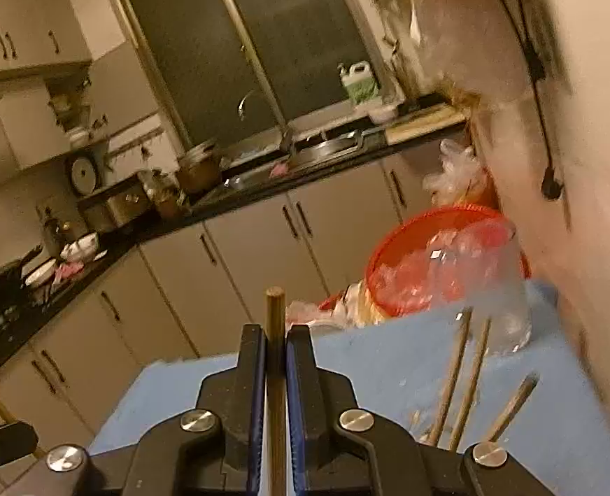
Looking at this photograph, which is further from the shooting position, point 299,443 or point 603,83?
point 603,83

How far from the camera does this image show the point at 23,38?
1.472m

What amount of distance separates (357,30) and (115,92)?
1.314 meters

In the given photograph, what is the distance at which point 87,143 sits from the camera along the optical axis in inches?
79.11

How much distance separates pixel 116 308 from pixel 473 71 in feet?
4.849

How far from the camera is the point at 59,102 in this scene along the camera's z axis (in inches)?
74.28

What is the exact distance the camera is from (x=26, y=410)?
39.97 inches

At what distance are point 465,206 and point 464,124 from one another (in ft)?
1.650

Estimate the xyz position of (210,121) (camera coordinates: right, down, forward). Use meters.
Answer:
(-0.495, -0.666, 2.155)

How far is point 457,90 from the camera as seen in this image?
981 mm

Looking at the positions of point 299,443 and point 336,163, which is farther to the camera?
point 336,163

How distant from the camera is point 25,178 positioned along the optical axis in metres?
1.790

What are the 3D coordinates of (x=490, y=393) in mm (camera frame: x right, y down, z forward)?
(211, 165, 435)

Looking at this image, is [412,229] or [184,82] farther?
[184,82]

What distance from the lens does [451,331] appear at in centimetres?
56.6

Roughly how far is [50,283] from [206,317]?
0.710 meters

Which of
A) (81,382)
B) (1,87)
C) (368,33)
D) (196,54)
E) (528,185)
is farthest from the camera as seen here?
(196,54)

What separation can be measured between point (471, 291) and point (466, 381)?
10.8cm

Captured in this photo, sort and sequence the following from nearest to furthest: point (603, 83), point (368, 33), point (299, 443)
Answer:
point (299, 443)
point (603, 83)
point (368, 33)

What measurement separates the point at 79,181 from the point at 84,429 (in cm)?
135.2

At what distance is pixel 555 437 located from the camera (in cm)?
33.9

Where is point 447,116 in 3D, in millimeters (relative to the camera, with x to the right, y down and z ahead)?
(491, -439, 1357)

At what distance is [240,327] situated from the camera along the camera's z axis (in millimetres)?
1887
